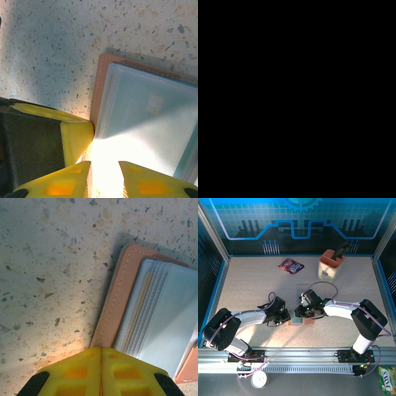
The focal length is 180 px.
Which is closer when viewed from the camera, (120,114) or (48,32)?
(120,114)

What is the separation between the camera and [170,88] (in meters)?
0.094

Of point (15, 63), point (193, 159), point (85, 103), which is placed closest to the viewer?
point (193, 159)

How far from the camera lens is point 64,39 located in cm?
16.3

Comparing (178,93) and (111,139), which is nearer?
(178,93)

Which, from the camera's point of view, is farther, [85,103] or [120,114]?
[85,103]

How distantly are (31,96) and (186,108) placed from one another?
17.5 cm

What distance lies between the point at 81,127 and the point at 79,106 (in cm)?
3.5

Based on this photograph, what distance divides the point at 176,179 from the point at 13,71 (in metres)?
0.226

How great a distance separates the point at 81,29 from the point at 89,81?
0.142ft

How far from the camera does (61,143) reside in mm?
116

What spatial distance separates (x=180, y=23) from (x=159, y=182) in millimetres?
84

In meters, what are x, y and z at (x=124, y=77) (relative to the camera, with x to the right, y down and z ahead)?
(0.016, -0.013, 0.113)

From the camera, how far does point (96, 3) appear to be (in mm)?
136

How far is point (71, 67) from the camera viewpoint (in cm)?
16.2

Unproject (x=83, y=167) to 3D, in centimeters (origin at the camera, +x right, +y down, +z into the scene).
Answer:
(-0.7, 3.1, 8.0)

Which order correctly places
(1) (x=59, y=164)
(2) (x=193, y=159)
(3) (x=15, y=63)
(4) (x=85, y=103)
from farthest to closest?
(3) (x=15, y=63) → (4) (x=85, y=103) → (1) (x=59, y=164) → (2) (x=193, y=159)

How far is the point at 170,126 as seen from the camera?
0.096 metres

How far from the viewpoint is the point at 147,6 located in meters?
0.111

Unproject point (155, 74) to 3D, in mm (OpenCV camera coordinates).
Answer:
(33, -14, 105)

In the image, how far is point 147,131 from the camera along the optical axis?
4.18 inches

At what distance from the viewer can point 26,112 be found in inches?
4.46

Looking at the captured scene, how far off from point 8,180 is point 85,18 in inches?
5.06
